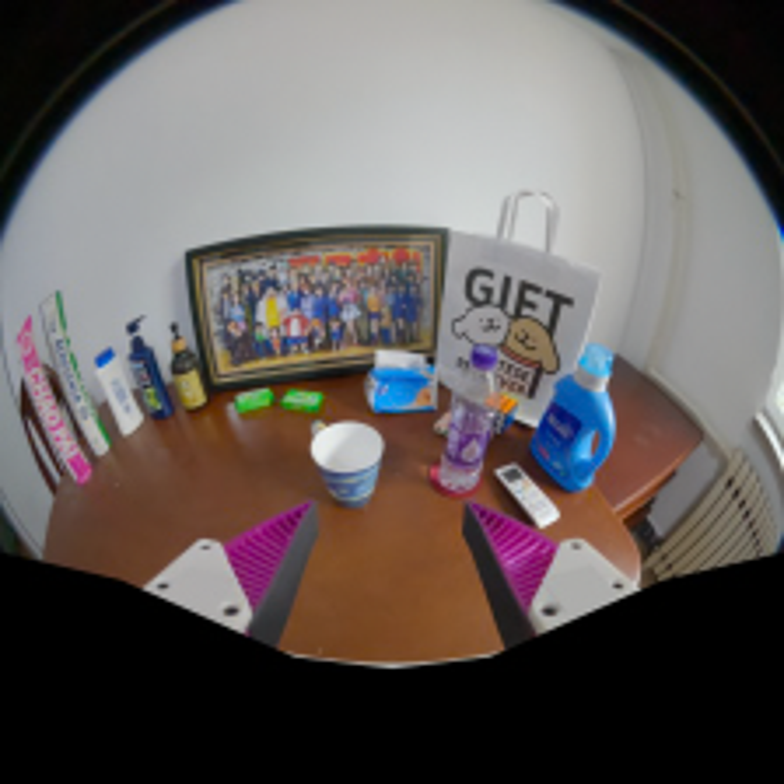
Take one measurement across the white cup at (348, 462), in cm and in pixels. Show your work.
Actual size ~ 12.0 cm
Edge pixels: (348, 421), (348, 505)
Size in pixels = 505 - 421 = 84 px
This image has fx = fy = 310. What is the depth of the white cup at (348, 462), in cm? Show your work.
Depth = focal length * actual size / size in pixels = 310 * 12.0 / 84 = 44.3 cm
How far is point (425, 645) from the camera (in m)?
0.26
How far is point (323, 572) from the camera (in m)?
0.34
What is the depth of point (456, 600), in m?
0.31
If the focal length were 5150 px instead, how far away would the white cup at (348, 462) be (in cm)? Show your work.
Depth = focal length * actual size / size in pixels = 5150 * 12.0 / 84 = 735.7 cm
